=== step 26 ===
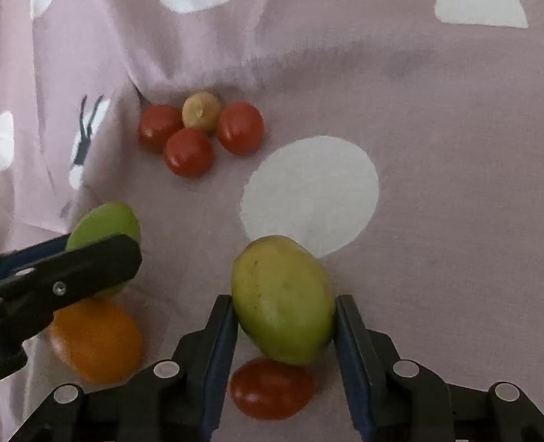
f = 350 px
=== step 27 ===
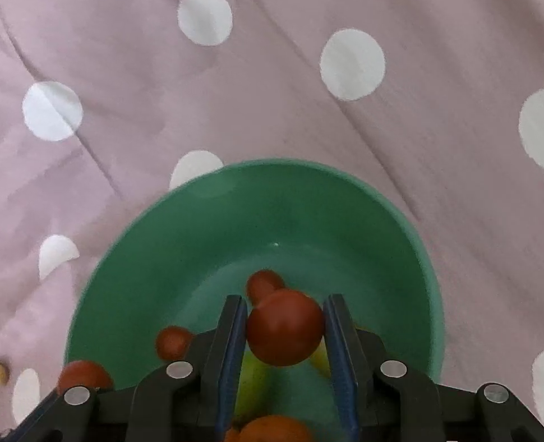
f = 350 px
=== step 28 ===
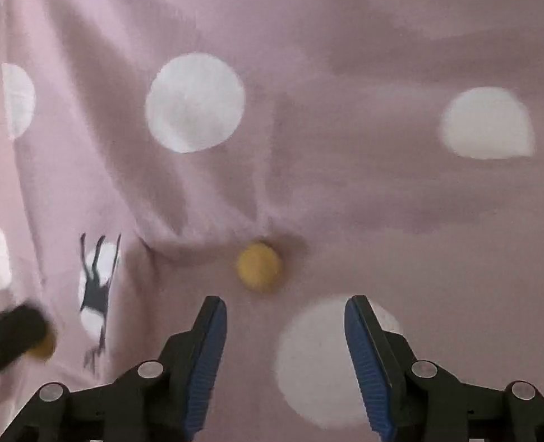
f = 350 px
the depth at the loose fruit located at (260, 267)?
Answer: 19.4 centimetres.
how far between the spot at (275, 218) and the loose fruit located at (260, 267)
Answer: 2.9 centimetres.
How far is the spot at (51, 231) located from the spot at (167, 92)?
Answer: 15.7 centimetres.
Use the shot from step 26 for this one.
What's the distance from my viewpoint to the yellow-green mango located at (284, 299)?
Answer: 10.2 centimetres.
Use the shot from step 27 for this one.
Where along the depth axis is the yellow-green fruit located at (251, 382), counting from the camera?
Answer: 18.0 centimetres.
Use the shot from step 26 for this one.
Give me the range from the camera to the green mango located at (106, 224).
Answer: 13.7 centimetres.
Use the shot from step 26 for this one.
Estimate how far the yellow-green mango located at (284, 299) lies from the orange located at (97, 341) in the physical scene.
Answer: 9.2 centimetres.
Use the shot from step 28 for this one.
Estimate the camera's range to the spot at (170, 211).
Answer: 21.0 centimetres.
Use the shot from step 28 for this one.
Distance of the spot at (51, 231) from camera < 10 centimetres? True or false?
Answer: False.
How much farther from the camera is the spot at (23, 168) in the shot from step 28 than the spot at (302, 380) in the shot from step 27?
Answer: 4.6 centimetres.
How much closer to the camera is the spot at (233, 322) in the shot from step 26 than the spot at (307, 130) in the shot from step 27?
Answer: 21.7 centimetres.
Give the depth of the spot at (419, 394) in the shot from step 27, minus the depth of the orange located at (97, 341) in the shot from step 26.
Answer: -6.6 centimetres.
